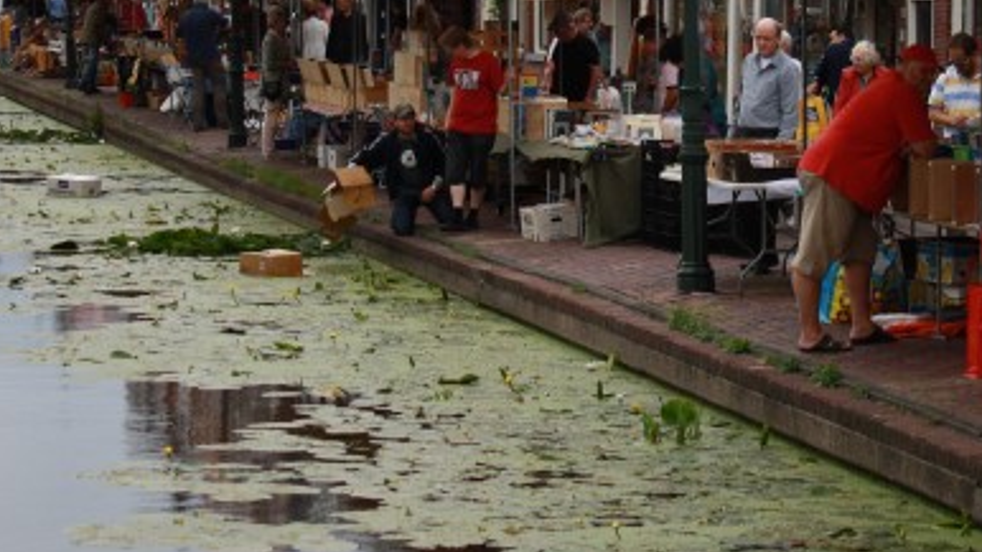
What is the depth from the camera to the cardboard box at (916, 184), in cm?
1560.9
